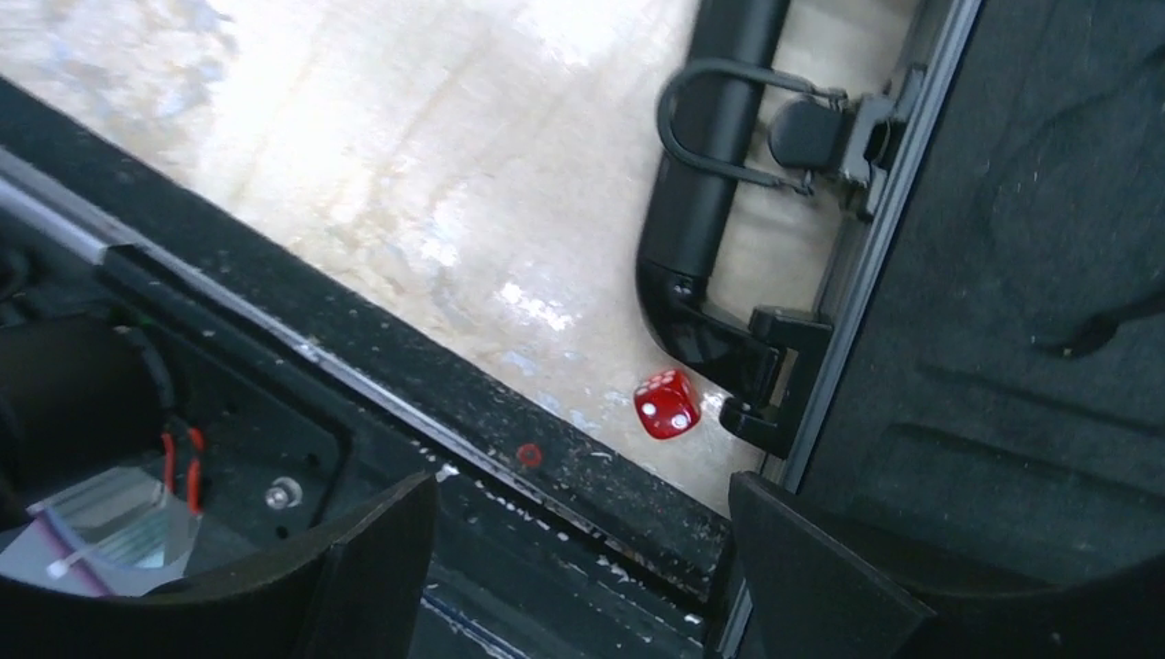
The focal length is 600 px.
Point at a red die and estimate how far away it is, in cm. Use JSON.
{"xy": [666, 404], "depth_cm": 19.5}
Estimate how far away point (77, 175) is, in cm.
24.6
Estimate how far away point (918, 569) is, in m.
0.08
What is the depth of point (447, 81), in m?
0.20
